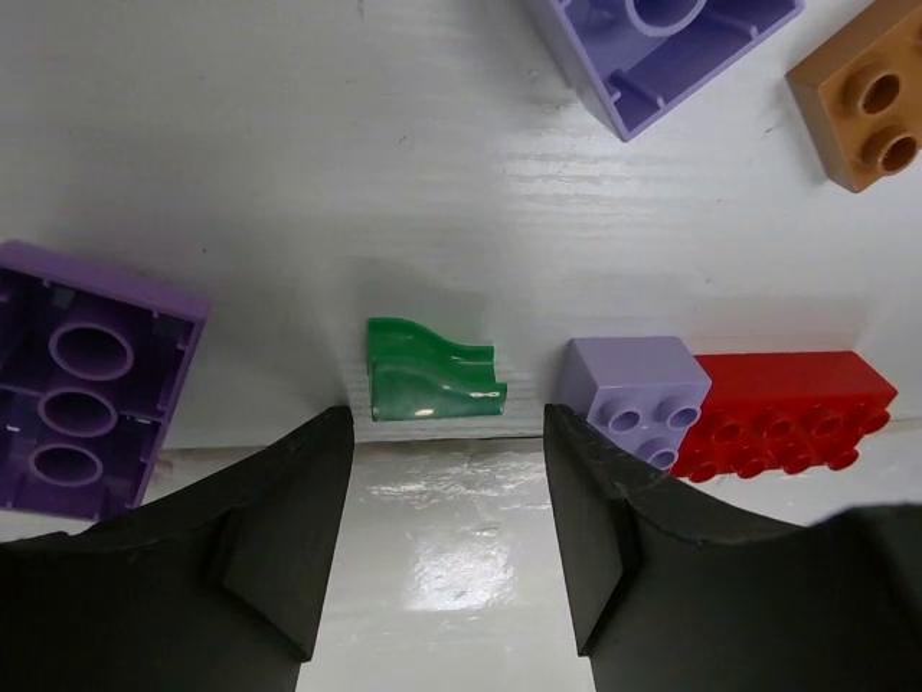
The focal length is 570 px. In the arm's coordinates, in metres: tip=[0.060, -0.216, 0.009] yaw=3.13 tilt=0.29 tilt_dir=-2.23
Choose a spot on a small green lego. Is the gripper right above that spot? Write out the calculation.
Small green lego: at (430, 372)
Where the gripper would land: (441, 406)
Offset right in the image ≈ -0.003 m
Offset up in the image ≈ 0.020 m
Image right, in the arm's axes = (cos(yaw), sin(yaw)) = (cos(3.13), sin(3.13)) = (-1.000, 0.012)
Image up, in the arm's axes = (-sin(yaw), cos(yaw)) = (-0.012, -1.000)
Move = offset right × image right + offset up × image up = -0.003 × (-1.000, 0.012) + 0.020 × (-0.012, -1.000) = (0.003, -0.020) m
Goal = tip + move = (0.060, -0.216) + (0.003, -0.020) = (0.063, -0.236) m
Length of the move = √(0.003² + (-0.020)²) = 0.02022 m
Lined up (within 0.02 m)? 0.02022 ≥ 0.02, so no
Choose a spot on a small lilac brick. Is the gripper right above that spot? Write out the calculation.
Small lilac brick: at (634, 397)
Where the gripper would land: (441, 406)
Offset right in the image ≈ 0.046 m
Offset up in the image ≈ 0.011 m
Image right, in the arm's axes = (cos(yaw), sin(yaw)) = (cos(3.13), sin(3.13)) = (-1.000, 0.012)
Image up, in the arm's axes = (-sin(yaw), cos(yaw)) = (-0.012, -1.000)
Move = offset right × image right + offset up × image up = 0.046 × (-1.000, 0.012) + 0.011 × (-0.012, -1.000) = (-0.046, -0.010) m
Goal = tip + move = (0.060, -0.216) + (-0.046, -0.010) = (0.014, -0.226) m
Length of the move = √((-0.046)² + (-0.010)²) = 0.047 m
Lined up (within 0.02 m)? 0.047 ≥ 0.02, so no
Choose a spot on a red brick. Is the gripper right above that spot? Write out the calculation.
Red brick: at (785, 411)
Where the gripper would land: (441, 406)
Offset right in the image ≈ 0.095 m
Offset up in the image ≈ -0.005 m
Image right, in the arm's axes = (cos(yaw), sin(yaw)) = (cos(3.13), sin(3.13)) = (-1.000, 0.012)
Image up, in the arm's axes = (-sin(yaw), cos(yaw)) = (-0.012, -1.000)
Move = offset right × image right + offset up × image up = 0.095 × (-1.000, 0.012) + (-0.005) × (-0.012, -1.000) = (-0.095, 0.006) m
Goal = tip + move = (0.060, -0.216) + (-0.095, 0.006) = (-0.035, -0.210) m
Length of the move = √((-0.095)² + 0.006²) = 0.095 m
Lined up (within 0.02 m)? 0.095 ≥ 0.02, so no
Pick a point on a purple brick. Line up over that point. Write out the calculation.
Purple brick: at (87, 382)
Where the gripper would land: (441, 406)
Offset right in the image ≈ -0.067 m
Offset up in the image ≈ 0.037 m
Image right, in the arm's axes = (cos(yaw), sin(yaw)) = (cos(3.13), sin(3.13)) = (-1.000, 0.012)
Image up, in the arm's axes = (-sin(yaw), cos(yaw)) = (-0.012, -1.000)
Move = offset right × image right + offset up × image up = -0.067 × (-1.000, 0.012) + 0.037 × (-0.012, -1.000) = (0.067, -0.038) m
Goal = tip + move = (0.060, -0.216) + (0.067, -0.038) = (0.127, -0.254) m
Length of the move = √(0.067² + (-0.038)²) = 0.077 m
Lined up already (within 0.02 m)? 0.077 ≥ 0.02, so no
